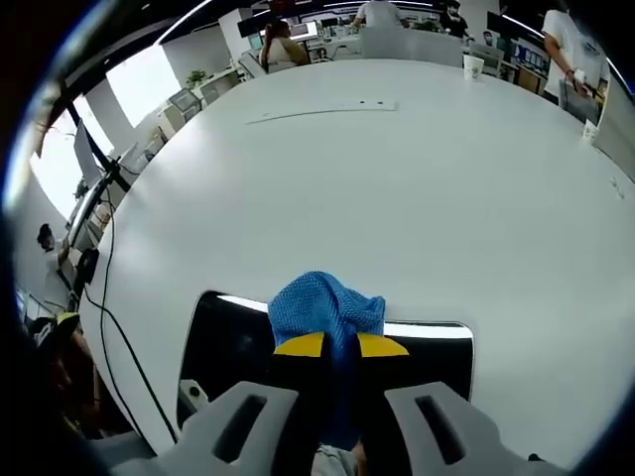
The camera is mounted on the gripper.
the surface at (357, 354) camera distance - 8.4cm
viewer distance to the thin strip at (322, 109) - 32.7cm
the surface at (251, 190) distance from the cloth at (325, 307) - 18.1cm
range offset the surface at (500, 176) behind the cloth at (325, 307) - 6.7cm
